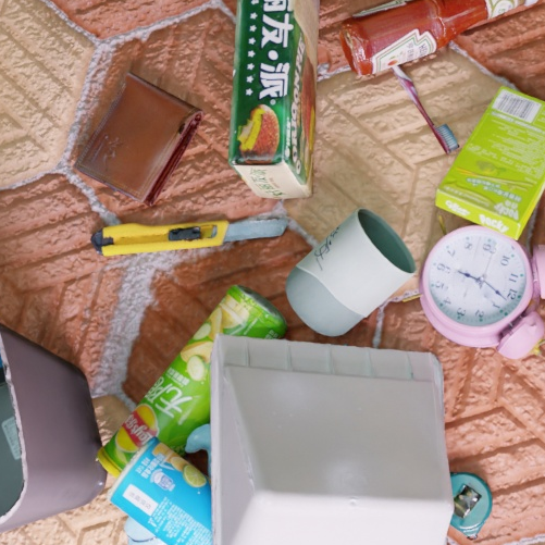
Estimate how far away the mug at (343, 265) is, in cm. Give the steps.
Opposite edges: (301, 319), (396, 232)
Physical span across the line of sight ≈ 12.5 cm
Span in pixels = √((396 - 301)² + (319 - 232)²) = 129 px
Focal length ≈ 1000 px
Distance from the camera = focal length · physical span / span in pixels = 1000 · 12.5 / 129 = 96.9 cm
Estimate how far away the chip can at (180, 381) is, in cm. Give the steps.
Opposite edges: (259, 294), (114, 475)
Physical span across the line of sight ≈ 22.6 cm
Span in pixels = √((259 - 114)² + (475 - 294)²) = 232 px
Distance from the camera = focal length · physical span / span in pixels = 1000 · 22.6 / 232 = 97.4 cm
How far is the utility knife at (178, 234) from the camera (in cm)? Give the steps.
Opposite edges: (91, 241), (286, 225)
Physical span across the line of sight ≈ 20.4 cm
Span in pixels = √((286 - 91)² + (241 - 225)²) = 196 px
Distance from the camera = focal length · physical span / span in pixels = 1000 · 20.4 / 196 = 104.1 cm
